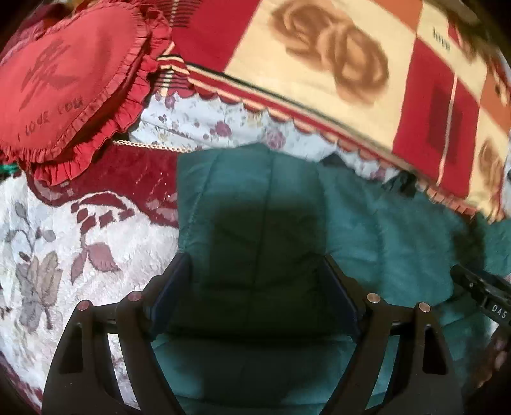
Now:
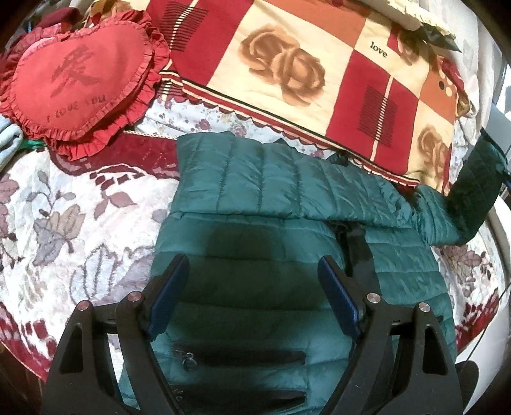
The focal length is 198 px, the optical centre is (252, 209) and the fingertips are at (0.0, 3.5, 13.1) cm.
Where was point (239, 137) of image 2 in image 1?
[273, 151]
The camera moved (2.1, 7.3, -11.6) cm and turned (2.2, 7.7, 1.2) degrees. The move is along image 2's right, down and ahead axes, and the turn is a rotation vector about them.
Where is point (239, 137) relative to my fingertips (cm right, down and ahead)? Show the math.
Match in image 1: (273, 151)
Lens distortion: too large to triangulate
Depth by eye: about 30.9 cm
Right of the camera: about -2.3 cm
Down from the camera: about -11.8 cm
Offset = (right, down, depth) - fingertips = (-2.3, -11.8, 30.9) - (0.0, 3.5, 13.1) = (-2.3, -15.3, 17.8) cm
If I closed now, would that point be between the fingertips? no
